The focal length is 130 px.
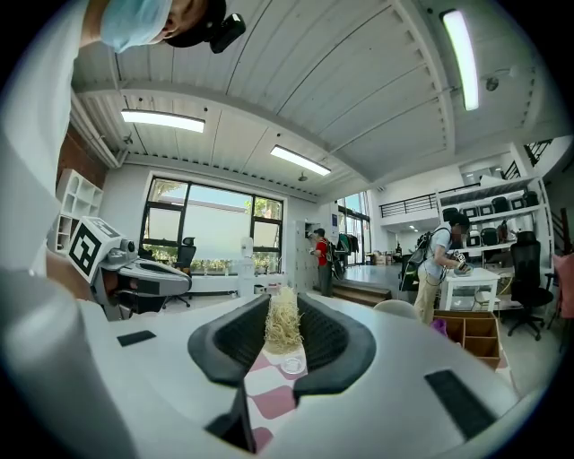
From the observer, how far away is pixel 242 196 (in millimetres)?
3576

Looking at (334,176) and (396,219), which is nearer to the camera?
(334,176)

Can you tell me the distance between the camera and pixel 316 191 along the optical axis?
417.5cm

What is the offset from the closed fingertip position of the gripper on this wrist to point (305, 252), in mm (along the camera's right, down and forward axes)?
(524, 577, 3350)

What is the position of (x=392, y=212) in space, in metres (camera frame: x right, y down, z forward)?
(4.381, -0.664, 4.680)

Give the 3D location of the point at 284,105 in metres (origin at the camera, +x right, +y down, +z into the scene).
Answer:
(-0.009, -1.641, 1.435)

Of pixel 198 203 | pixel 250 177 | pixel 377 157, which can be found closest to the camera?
pixel 377 157

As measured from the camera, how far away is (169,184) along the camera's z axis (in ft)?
8.425

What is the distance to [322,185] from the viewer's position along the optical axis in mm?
3737

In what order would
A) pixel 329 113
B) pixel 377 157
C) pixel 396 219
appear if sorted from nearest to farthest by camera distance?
pixel 329 113
pixel 377 157
pixel 396 219

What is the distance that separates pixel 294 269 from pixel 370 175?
303.2 cm

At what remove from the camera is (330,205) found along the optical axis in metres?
4.989

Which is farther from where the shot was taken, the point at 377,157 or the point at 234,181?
the point at 234,181

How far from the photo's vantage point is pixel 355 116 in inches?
57.87

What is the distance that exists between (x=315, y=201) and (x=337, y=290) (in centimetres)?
288.4

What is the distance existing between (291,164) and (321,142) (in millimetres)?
938

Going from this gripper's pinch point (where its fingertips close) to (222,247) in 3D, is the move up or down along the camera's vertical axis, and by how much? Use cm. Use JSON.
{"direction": "down", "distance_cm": 43.6}

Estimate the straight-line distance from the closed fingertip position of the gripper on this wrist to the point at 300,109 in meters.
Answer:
2.185

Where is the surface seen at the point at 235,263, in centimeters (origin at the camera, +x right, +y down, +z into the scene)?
(-127.4, 89.1, 326.7)

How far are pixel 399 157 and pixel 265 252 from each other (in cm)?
399.0

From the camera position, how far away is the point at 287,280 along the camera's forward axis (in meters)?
3.357

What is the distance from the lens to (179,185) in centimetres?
270.2

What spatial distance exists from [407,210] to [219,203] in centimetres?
643.9

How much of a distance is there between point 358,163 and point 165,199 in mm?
4465

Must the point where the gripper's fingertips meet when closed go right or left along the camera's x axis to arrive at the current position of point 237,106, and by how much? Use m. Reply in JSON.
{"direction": "left", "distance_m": 0.591}

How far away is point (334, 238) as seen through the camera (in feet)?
15.983

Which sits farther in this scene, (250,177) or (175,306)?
(250,177)
